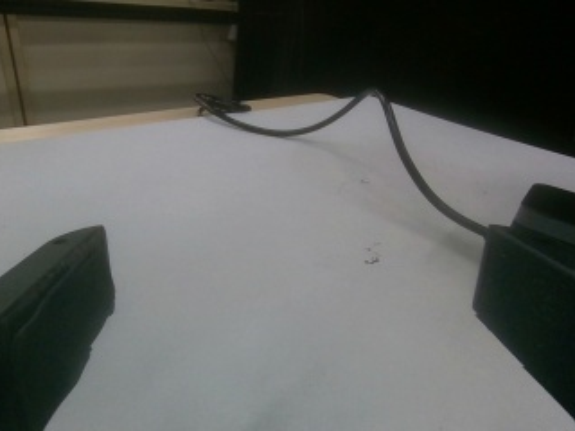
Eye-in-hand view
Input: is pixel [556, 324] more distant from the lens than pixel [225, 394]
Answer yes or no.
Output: no
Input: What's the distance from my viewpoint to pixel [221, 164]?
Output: 14.5 inches
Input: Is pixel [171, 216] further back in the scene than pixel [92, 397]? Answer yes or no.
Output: yes
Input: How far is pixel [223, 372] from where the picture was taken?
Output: 6.9 inches
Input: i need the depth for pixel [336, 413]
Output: 6.6 inches
